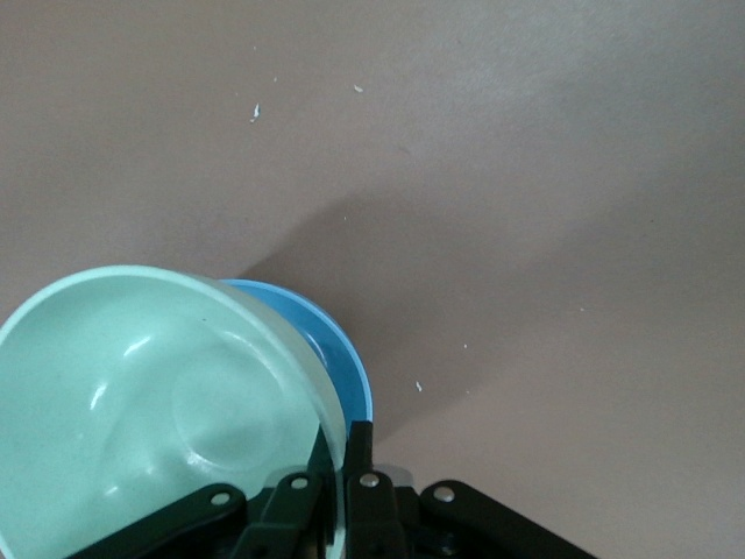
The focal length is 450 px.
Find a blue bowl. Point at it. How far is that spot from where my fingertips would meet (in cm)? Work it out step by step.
Where the fingertips would meet: at (345, 445), depth ≈ 16.4 cm
Blue bowl: at (311, 320), depth ≈ 23.9 cm
Forward = object depth − fingertip depth = 23.9 − 16.4 = 7.5 cm
Right of the fingertips ≈ -2.3 cm
Down from the fingertips ≈ -3.9 cm
Straight-line distance = √(forward² + right² + down²) = √(7.5² + (-2.3)² + (-3.9)²) = 8.8 cm
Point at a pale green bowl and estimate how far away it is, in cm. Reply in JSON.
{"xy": [154, 384], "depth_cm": 20.0}
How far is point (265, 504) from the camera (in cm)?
11.3
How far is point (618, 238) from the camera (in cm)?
25.4
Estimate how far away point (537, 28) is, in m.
0.238
